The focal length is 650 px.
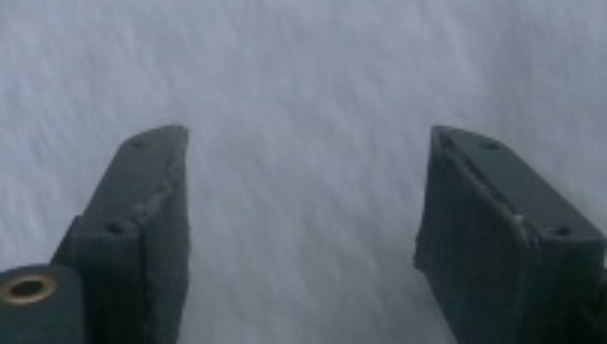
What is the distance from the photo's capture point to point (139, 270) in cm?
7.1

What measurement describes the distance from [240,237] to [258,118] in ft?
0.097

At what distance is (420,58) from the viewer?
15.5cm

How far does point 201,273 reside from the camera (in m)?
0.135

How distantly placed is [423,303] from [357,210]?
0.075 ft

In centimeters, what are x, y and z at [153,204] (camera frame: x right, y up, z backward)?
(-1.8, -0.4, -7.8)

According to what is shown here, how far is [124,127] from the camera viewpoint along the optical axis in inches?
6.04

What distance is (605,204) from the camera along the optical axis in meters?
0.137

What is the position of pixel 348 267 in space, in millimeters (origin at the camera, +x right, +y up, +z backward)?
(9, -19, -134)

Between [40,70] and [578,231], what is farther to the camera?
[40,70]

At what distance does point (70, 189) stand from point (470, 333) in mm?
98

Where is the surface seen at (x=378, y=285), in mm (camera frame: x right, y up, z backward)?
(14, -22, -132)

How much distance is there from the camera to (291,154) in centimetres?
14.7

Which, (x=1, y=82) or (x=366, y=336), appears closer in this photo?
(x=366, y=336)

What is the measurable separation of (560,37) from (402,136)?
4.5cm

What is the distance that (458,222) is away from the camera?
0.298 ft

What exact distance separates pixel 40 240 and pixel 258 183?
0.051 m

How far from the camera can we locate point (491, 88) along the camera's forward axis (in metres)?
0.151

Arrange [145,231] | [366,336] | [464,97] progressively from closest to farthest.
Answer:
[145,231]
[366,336]
[464,97]

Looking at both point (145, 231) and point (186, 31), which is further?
point (186, 31)

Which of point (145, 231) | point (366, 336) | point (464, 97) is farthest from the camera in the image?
point (464, 97)

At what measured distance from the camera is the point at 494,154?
0.094 metres
